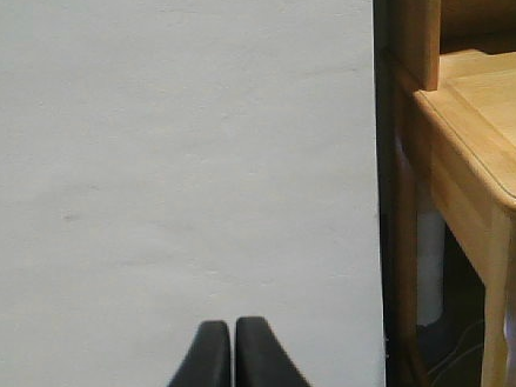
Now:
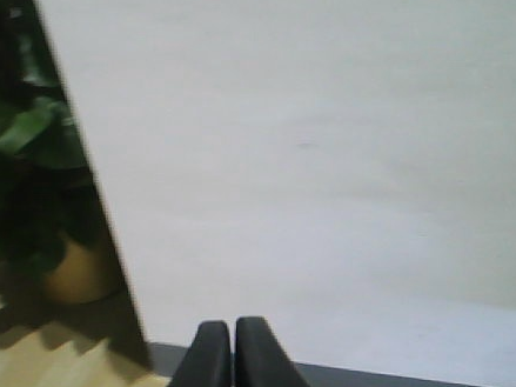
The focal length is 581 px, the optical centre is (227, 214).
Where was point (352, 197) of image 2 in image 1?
[129, 266]
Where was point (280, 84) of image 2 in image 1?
[22, 155]
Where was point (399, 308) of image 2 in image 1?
hidden
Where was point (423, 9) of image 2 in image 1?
[159, 66]
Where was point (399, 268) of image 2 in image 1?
[194, 332]
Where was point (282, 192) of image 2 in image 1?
[52, 272]
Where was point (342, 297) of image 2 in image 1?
[142, 371]
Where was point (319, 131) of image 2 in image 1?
[78, 201]
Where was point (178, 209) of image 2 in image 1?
out of view
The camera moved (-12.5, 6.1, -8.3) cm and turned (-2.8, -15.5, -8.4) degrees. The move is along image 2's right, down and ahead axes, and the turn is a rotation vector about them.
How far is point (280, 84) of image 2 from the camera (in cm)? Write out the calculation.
In image 1: (22, 155)
Lens distortion: small
Corrected for the turn = (22, 155) rotated by (2.8, 15.5, 8.4) degrees = (198, 113)
Parallax in x = 198 - 280 = -82 px
Pixels from centre = 198 - 227 = -29 px
Depth = (focal length × move right - pixels from centre × move ahead) / parallax = (581 × (-12.5) - (-29) × (-8.3)) / (-82) = (-7262.5 - 240.7) / (-82) = -7503.2 / (-82) = 91.5 cm
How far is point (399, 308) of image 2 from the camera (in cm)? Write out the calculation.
In image 1: hidden, so can't triangulate
Estimated depth ≈ 110.1 cm
